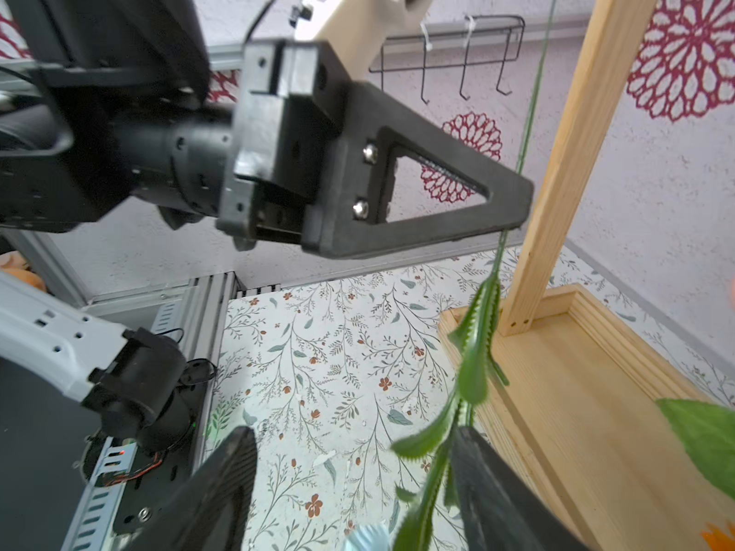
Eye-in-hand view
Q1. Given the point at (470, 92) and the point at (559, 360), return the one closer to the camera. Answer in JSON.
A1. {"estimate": "point at (559, 360)"}

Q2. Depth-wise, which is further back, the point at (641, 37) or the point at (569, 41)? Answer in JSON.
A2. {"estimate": "point at (569, 41)"}

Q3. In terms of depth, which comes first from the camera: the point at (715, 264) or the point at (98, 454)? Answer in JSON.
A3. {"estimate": "point at (98, 454)"}

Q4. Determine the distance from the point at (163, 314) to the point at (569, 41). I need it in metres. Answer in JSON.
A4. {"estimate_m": 0.854}

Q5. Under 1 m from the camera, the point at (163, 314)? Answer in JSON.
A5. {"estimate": true}

